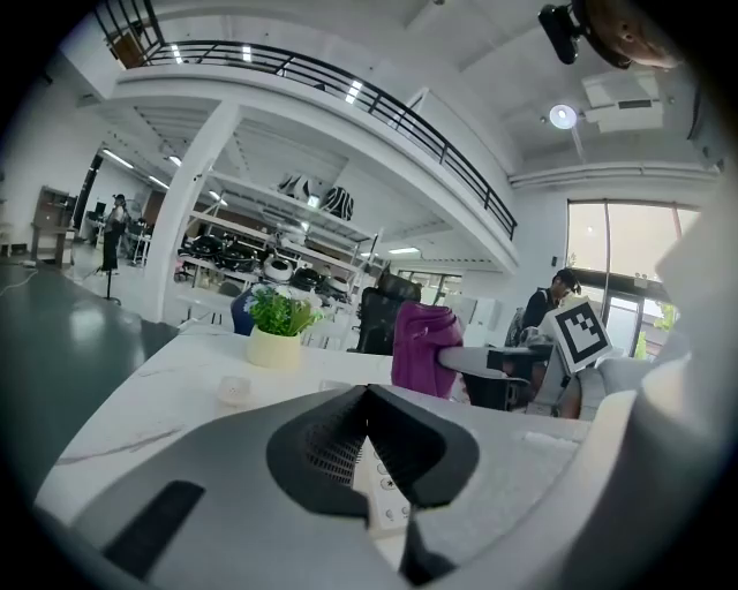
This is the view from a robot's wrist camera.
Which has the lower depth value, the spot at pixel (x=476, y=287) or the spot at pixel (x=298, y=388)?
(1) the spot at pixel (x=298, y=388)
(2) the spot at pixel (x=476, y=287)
1
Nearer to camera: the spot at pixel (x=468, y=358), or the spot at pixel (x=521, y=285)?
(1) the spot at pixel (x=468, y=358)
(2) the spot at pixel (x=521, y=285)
1
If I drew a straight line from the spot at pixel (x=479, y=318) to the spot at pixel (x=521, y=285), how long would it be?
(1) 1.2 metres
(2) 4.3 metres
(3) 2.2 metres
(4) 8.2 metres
1
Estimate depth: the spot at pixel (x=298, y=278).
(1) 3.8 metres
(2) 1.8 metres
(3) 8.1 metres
2
